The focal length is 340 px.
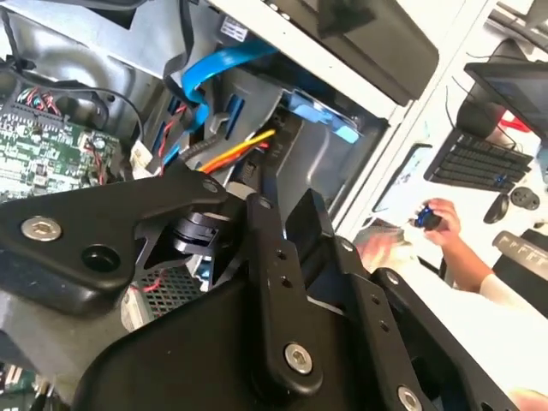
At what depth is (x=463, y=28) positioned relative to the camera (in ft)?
1.439

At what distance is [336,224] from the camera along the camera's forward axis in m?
0.209

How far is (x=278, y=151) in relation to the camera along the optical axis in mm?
167

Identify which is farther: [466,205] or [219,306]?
[466,205]

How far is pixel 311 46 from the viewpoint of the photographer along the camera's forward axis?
139mm

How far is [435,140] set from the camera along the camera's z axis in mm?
707

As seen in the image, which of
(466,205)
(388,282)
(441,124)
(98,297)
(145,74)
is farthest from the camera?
(466,205)

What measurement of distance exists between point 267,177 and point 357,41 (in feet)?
0.235

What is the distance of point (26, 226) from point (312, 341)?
60 millimetres

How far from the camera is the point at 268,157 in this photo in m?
0.169

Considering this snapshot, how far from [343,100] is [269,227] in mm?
96

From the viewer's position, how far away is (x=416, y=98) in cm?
18.6

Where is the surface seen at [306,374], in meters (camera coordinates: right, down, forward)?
(0.006, 0.031, 0.061)

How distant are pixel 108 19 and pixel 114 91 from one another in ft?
0.361

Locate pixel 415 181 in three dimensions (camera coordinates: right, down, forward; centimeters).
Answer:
(31.5, -5.3, 74.7)

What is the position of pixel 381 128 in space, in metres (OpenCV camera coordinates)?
(0.062, -0.044, 0.193)

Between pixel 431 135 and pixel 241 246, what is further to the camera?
pixel 431 135

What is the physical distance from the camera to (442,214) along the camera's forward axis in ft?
2.612

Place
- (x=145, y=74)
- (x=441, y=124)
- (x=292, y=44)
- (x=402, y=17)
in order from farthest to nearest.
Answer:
(x=441, y=124), (x=145, y=74), (x=402, y=17), (x=292, y=44)

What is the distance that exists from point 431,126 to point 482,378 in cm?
68.1

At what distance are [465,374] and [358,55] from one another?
13.0 centimetres

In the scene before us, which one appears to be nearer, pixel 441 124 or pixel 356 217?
pixel 356 217

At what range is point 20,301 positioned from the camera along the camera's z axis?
6.2cm
